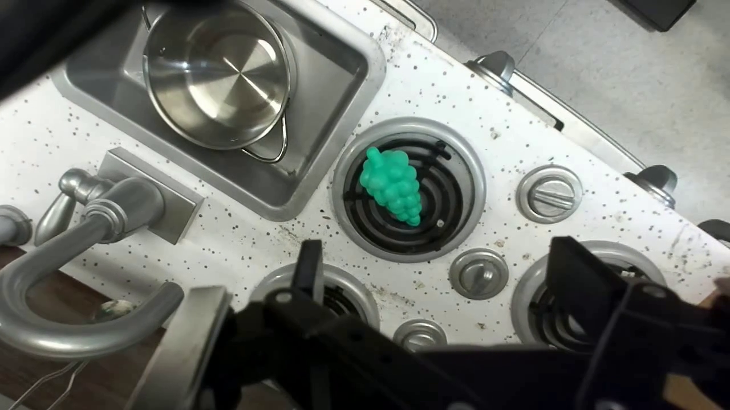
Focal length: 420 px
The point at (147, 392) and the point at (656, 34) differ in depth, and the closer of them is the point at (147, 392).
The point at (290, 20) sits 37.5 cm from the camera.
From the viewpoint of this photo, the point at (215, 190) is 39.3 cm away.
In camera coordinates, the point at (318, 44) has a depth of 38.6 cm.
